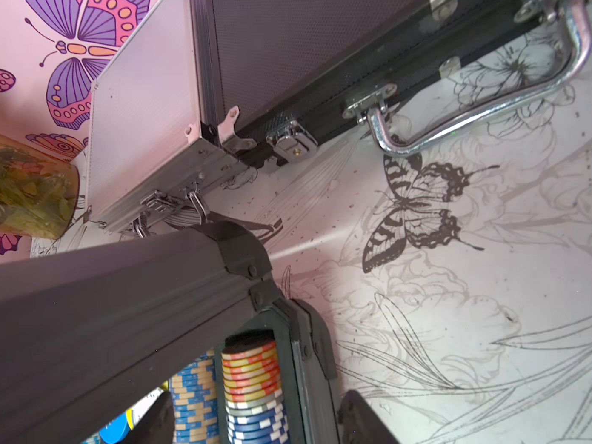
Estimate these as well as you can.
The handle at <572, 11> is positioned to the gripper's right.
The camera is separated from the handle at <572, 11> by 13.9 centimetres.
The gripper's vertical error to the handle at <572, 11>, expressed in its own frame, is 12.0 centimetres up.
